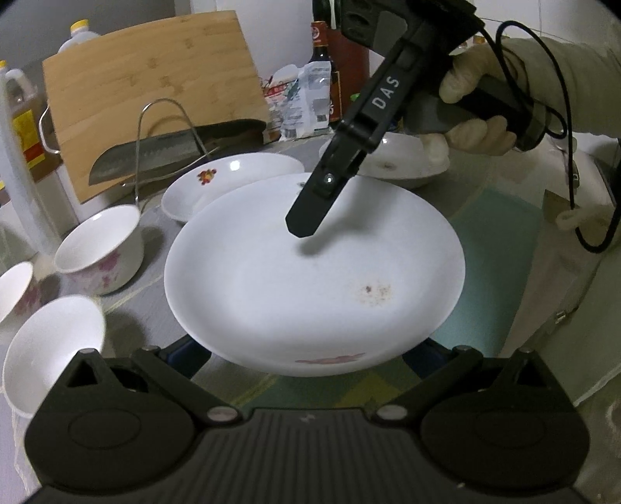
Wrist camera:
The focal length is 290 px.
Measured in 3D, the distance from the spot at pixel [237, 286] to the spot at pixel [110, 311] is 157 mm.
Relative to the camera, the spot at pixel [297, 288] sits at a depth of 172 mm.
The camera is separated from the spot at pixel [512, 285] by 207 mm.
